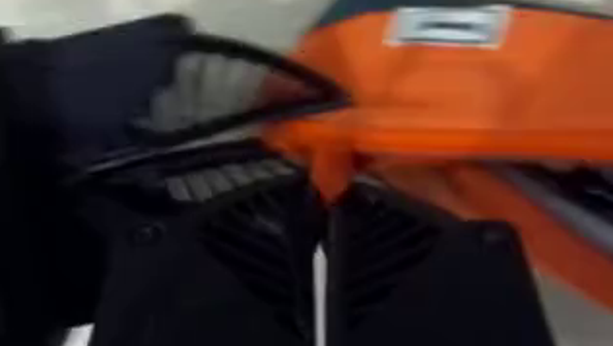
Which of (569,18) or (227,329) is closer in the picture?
(227,329)

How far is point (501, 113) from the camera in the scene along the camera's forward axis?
0.686 feet

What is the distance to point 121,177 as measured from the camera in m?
0.208

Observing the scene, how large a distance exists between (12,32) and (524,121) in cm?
29.1

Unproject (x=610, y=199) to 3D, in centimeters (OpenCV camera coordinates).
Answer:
(10.1, 0.9, 23.7)

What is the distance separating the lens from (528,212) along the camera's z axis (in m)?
0.237

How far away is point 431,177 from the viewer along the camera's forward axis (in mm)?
227

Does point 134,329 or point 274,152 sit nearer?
point 134,329

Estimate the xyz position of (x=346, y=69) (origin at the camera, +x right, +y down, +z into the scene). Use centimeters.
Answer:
(1.3, -3.5, 23.6)

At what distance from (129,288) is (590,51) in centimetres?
16.1

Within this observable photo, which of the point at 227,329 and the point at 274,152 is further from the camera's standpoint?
the point at 274,152

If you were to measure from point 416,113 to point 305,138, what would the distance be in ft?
0.116

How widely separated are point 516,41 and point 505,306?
0.127 metres

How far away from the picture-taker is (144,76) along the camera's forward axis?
0.208m

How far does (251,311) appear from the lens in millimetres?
124

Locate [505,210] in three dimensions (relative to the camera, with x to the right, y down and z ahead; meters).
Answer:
(0.066, 0.012, 0.236)

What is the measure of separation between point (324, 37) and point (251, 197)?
106 millimetres

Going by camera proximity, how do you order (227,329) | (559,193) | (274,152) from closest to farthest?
(227,329) < (274,152) < (559,193)

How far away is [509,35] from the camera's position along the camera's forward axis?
22.9 centimetres

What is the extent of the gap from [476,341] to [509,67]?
0.126m

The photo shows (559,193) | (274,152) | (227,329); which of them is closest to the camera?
(227,329)

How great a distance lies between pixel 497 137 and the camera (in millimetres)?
204

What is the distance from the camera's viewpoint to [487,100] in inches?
8.42
